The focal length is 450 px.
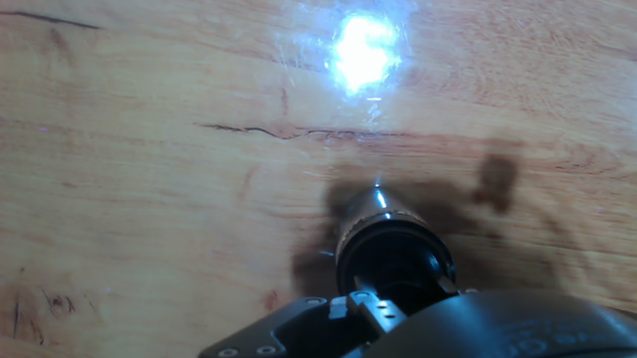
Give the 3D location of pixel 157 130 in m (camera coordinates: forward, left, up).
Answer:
(0.360, 0.133, 0.040)

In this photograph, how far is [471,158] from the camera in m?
0.351

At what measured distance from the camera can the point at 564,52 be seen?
335mm

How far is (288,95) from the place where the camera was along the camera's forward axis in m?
0.351

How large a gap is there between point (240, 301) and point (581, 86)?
317mm

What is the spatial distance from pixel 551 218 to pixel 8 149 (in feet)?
1.446

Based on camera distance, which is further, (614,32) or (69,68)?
(69,68)

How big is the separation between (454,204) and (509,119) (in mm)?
77

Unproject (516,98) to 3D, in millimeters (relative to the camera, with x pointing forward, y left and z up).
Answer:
(342, -145, 62)

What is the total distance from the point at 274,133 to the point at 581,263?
0.867ft

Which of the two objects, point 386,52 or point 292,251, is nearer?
point 386,52

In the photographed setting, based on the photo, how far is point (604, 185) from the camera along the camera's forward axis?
1.142 feet

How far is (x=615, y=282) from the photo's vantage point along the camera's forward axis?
0.359 meters

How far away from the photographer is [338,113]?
1.151ft

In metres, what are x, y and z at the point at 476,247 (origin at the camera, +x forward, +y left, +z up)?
(0.361, -0.121, -0.053)

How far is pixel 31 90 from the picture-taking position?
0.361m

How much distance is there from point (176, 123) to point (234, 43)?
7.8 cm

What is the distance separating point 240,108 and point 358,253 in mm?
166

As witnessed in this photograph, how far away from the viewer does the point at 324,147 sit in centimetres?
35.5

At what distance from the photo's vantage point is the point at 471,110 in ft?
1.133
